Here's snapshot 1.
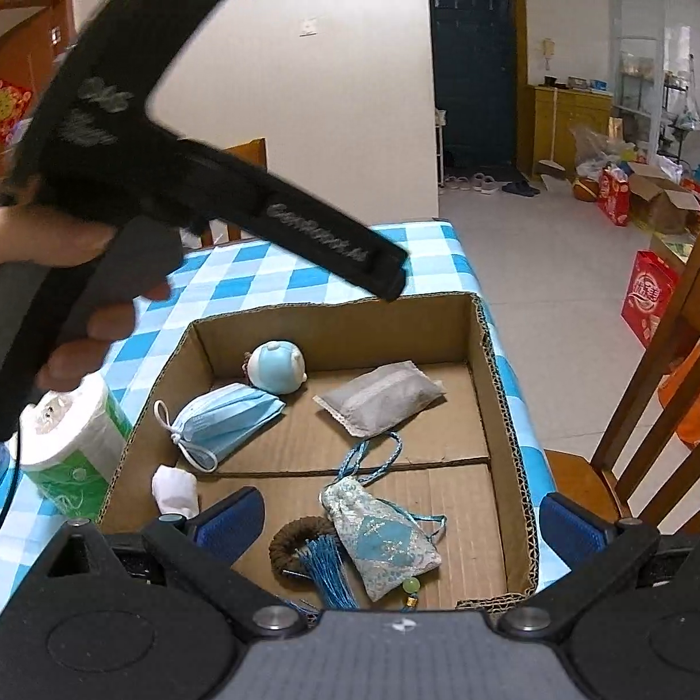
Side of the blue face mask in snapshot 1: left.
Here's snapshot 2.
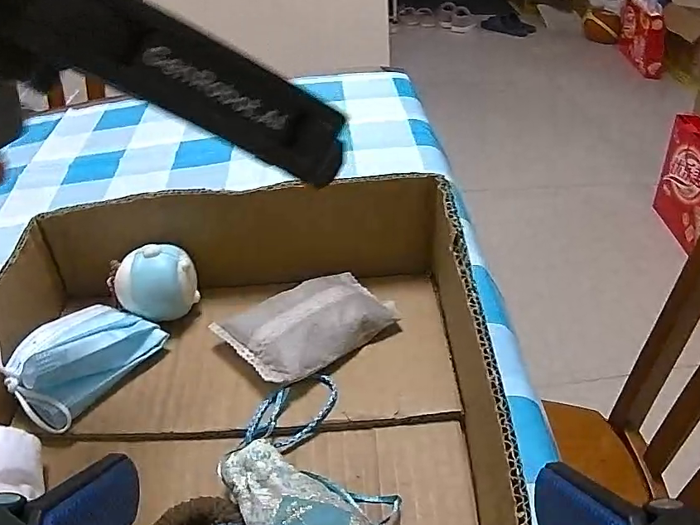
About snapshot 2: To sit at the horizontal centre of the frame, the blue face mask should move right.
